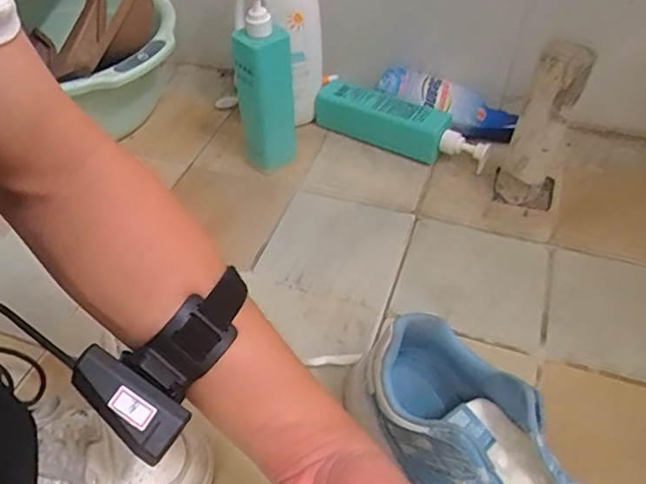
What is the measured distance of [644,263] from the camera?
0.678 metres

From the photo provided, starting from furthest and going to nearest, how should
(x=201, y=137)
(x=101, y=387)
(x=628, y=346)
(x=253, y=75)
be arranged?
(x=201, y=137), (x=253, y=75), (x=628, y=346), (x=101, y=387)

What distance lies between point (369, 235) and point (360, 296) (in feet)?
0.300

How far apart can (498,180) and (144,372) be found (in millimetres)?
543

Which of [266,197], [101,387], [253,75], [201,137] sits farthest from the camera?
[201,137]

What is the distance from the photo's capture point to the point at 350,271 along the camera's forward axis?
656 millimetres

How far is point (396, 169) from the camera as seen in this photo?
0.778m

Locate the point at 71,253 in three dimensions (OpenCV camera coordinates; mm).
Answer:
(-139, 7, 314)

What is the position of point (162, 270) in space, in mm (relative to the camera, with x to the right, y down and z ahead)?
(-91, 16, 323)

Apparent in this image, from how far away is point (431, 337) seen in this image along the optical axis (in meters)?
0.464

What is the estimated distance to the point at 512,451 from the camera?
1.438 ft

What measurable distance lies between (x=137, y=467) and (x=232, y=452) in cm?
9.0

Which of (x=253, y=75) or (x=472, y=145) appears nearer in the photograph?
(x=253, y=75)

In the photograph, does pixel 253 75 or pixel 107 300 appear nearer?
pixel 107 300

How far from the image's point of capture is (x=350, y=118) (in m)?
0.802

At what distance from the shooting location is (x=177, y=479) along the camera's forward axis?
419 mm

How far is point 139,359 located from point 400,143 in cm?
53.3

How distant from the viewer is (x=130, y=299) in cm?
32.0

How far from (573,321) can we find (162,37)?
616 mm

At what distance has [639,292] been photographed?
64.9 cm

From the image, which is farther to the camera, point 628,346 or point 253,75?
point 253,75

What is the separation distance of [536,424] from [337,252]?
0.315 m

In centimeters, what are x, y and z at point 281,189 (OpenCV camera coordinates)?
(-5.5, -6.9, 75.3)
